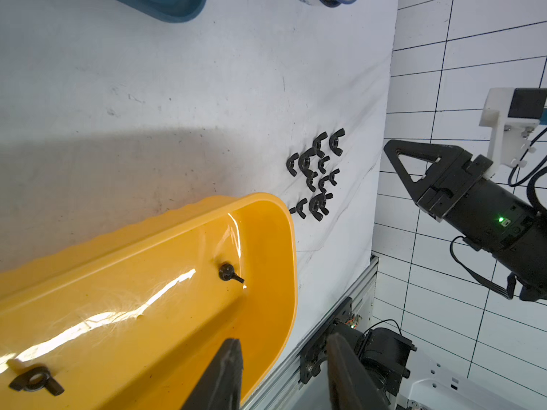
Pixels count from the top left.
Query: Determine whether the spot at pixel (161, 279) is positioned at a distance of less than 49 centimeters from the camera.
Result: yes
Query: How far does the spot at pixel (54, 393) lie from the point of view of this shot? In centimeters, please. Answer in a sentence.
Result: From the viewpoint of this photo, the spot at pixel (54, 393) is 15.3 centimeters away.
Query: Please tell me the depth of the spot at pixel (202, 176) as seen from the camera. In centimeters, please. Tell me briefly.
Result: The spot at pixel (202, 176) sits 22.1 centimeters from the camera.
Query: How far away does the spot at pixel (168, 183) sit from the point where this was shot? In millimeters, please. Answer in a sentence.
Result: From where the picture was taken, the spot at pixel (168, 183) is about 196 millimeters away.
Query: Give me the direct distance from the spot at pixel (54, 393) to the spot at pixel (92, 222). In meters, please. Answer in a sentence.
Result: The Euclidean distance from the spot at pixel (54, 393) to the spot at pixel (92, 222) measures 0.102 meters.
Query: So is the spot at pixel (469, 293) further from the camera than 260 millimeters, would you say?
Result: yes
